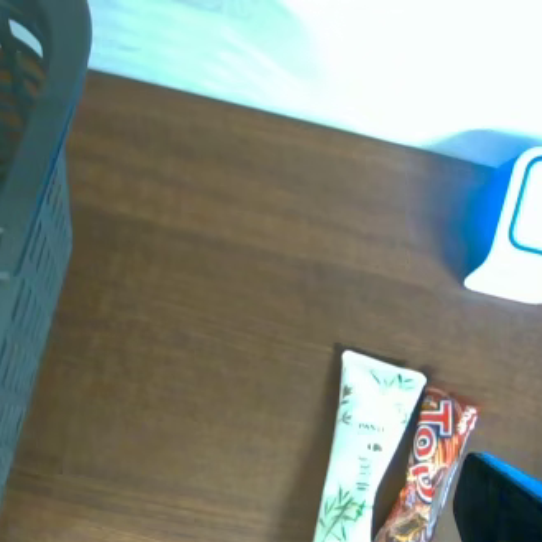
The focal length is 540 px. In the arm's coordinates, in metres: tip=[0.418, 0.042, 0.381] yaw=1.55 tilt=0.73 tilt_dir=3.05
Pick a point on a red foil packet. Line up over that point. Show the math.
Red foil packet: pixel (445, 417)
Where the gripper would land: (163, 455)
Gap right in the image ≈ 0.247 m
Gap up in the image ≈ 0.035 m
Image right, in the arm's axes = (cos(yaw), sin(yaw)) = (cos(1.55), sin(1.55)) = (0.021, 1.000)
Image up, in the arm's axes = (-sin(yaw), cos(yaw)) = (-1.000, 0.021)
Move = gap right × image right + gap up × image up = 0.247 × (0.021, 1.000) + 0.035 × (-1.000, 0.021) = (-0.030, 0.248) m
Goal = tip + move = (0.418, 0.042) + (-0.030, 0.248) = (0.388, 0.290) m
Length of the move = √((-0.030)² + 0.248²) = 0.250 m
Lined up before the move (within 0.02 m)? 0.250 ≥ 0.02, so no
